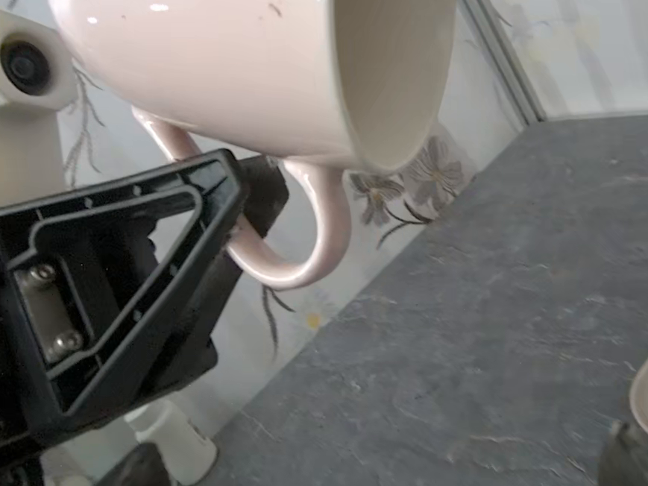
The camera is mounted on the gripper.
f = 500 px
Find the real distance, not the image one, between point (602, 223) and point (242, 168).
roughly 47.4 centimeters

From the camera, how far is point (242, 168)?
15.3 centimeters or so.

Does point (446, 304) sit beyond the 24 centimeters mark from the camera? Yes or no?
Yes.

Quick one: depth of point (602, 223)?
It's roughly 50.4 centimeters from the lens.

What's the depth to point (491, 267)?
57.6 centimeters from the camera.

Tell me the distance between the camera and point (337, 115).
10.3 centimeters from the camera.

What is the distance between the camera and point (135, 316)?
The depth is 15.5 centimeters.

What's the 3D distance point (30, 109) to point (446, 304)?
~46.8 centimeters

